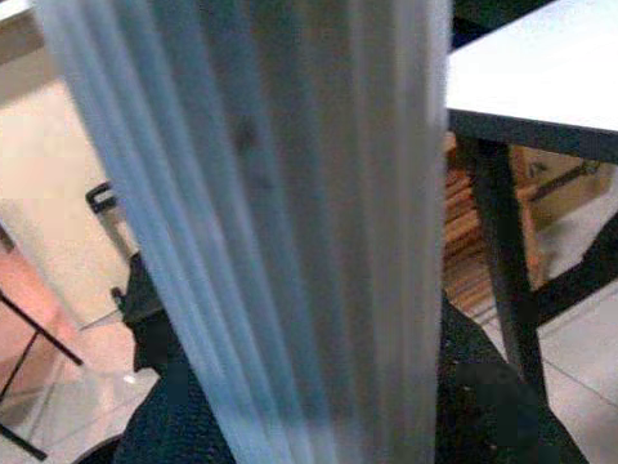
Who is nearer to the camera, pixel (585, 105) or pixel (486, 215)? Answer in JSON.
Answer: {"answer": "pixel (585, 105)"}
Who is nearer to the camera, pixel (504, 391) or pixel (610, 405)? Answer in JSON.
Answer: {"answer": "pixel (504, 391)"}
Who is nearer to the camera, pixel (529, 321) or pixel (161, 435)? Answer in JSON.
Answer: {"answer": "pixel (161, 435)"}
What distance is pixel (353, 179) from the camera at, in centimeters? Answer in JSON.
Answer: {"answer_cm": 4.6}
What is the distance between pixel (610, 405) and pixel (353, 179), measured point to point, in centimeters? Answer in JSON.
Answer: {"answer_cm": 99.8}
